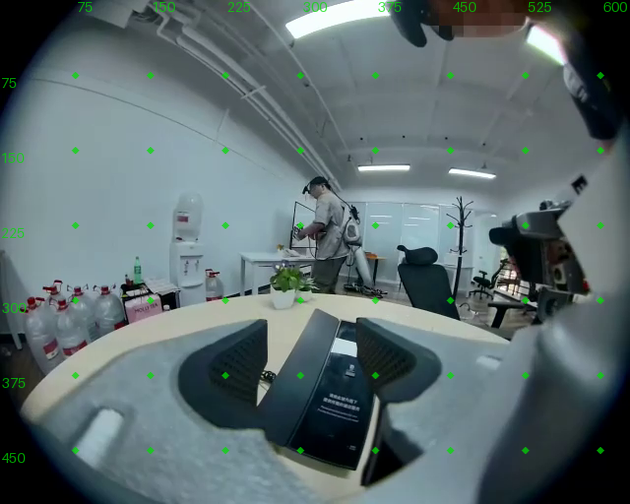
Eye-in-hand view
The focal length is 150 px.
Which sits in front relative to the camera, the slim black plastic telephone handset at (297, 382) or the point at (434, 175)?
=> the slim black plastic telephone handset at (297, 382)
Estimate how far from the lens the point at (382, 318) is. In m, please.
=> 0.43 m
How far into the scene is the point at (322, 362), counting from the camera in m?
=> 0.16 m
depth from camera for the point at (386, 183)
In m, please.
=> 4.08 m
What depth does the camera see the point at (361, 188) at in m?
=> 4.39 m
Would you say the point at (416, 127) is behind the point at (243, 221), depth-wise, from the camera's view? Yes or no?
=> yes
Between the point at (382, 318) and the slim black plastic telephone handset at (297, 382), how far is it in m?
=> 0.39 m
